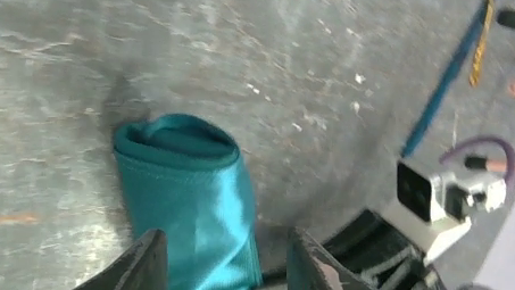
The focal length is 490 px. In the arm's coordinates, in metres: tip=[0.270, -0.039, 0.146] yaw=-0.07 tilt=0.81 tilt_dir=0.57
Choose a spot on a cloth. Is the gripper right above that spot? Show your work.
Cloth: at (188, 189)
Where the gripper would land: (45, 122)
Error right in the image ≈ 0.056 m
Error up in the image ≈ -0.039 m
Image right, in the arm's axes = (cos(yaw), sin(yaw)) = (cos(-0.07), sin(-0.07)) = (0.998, -0.070)
Image up, in the arm's axes = (-sin(yaw), cos(yaw)) = (0.070, 0.998)
Move = error right * image right + error up * image up = 0.056 * (0.998, -0.070) + (-0.039) * (0.070, 0.998) = (0.053, -0.043) m
New position = tip + move = (0.270, -0.039) + (0.053, -0.043) = (0.323, -0.082) m
Length of the move = sqrt(0.053^2 + (-0.043)^2) = 0.068 m
Lined up (within 0.02 m)? 0.068 >= 0.02, so no
